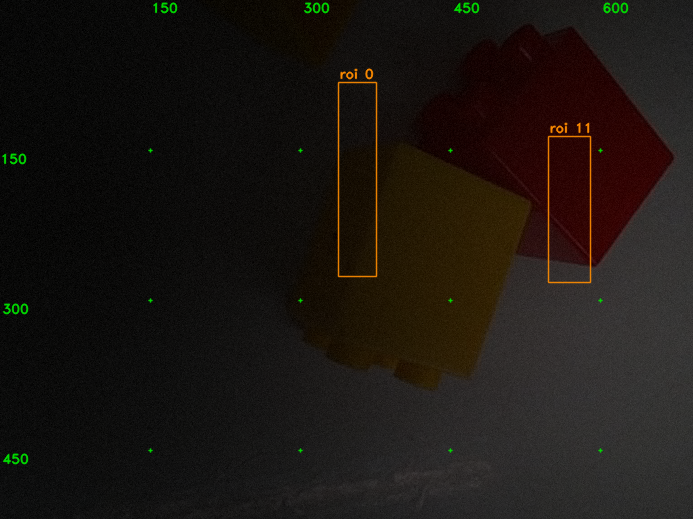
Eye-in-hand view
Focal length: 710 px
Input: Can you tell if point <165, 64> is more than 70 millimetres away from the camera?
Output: Yes
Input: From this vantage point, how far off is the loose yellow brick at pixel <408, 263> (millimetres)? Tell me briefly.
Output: Roughly 134 millimetres from the viewpoint.
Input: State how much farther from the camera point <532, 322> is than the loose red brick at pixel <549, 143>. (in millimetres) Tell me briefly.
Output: Roughly 40 millimetres farther from the camera.
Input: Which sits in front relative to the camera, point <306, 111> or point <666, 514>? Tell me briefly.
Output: Point <306, 111>, it seems.
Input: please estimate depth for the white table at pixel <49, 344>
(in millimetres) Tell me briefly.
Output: About 143 millimetres from the camera.
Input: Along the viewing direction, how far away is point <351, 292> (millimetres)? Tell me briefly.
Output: Depth: 131 millimetres.
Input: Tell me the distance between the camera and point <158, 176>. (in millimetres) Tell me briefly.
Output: Maybe 148 millimetres.
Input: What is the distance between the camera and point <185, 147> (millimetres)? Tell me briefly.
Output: Roughly 149 millimetres from the viewpoint.
